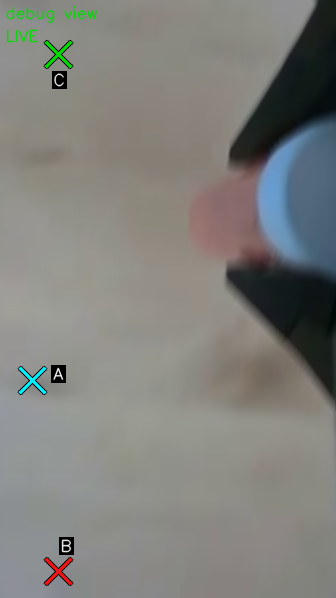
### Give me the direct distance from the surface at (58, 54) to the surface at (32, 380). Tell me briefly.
I'd say 0.123 meters.

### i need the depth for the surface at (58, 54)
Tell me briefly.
0.163 meters or so.

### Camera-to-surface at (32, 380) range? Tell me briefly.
Depth: 0.186 meters.

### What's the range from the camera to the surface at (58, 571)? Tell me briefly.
Looks like 0.205 meters.

